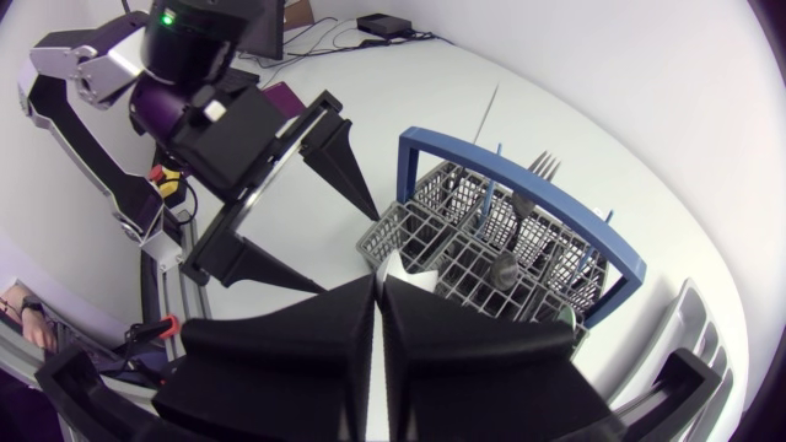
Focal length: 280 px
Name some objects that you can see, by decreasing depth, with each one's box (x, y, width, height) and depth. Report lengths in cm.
- cardboard box: [284, 0, 30, 31]; 171.7 cm
- black monitor: [238, 0, 47, 60]; 76.0 cm

